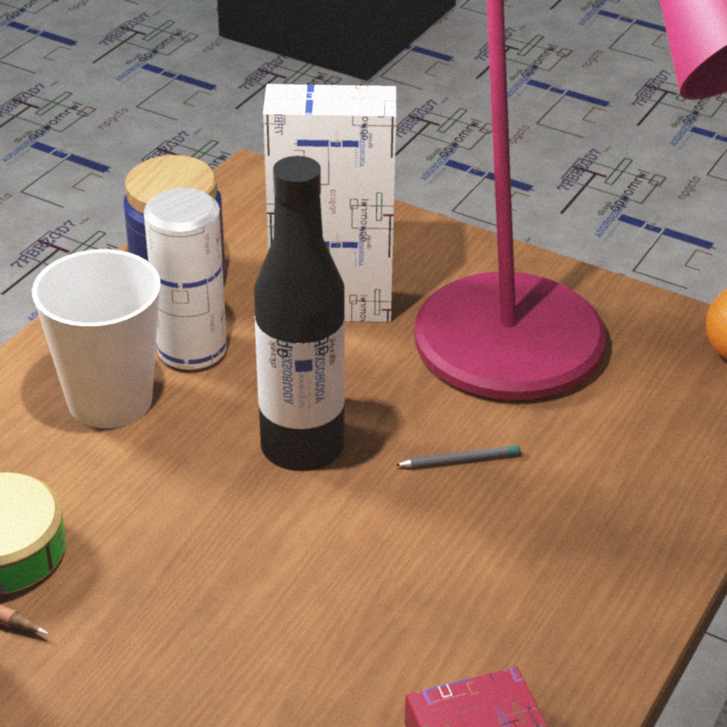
* **distance from camera to the box at (348, 179):** 46 inches.
* **real distance the box at (348, 179) to the bottle at (299, 328):** 7 inches.
* **distance from camera to point (387, 172):** 46 inches.
* **distance the cup at (102, 351) to the pen at (461, 456):** 10 inches.
* **the pen at (461, 456) z distance from camera:** 44 inches.
* **camera-to-cup at (102, 351) distance:** 43 inches.
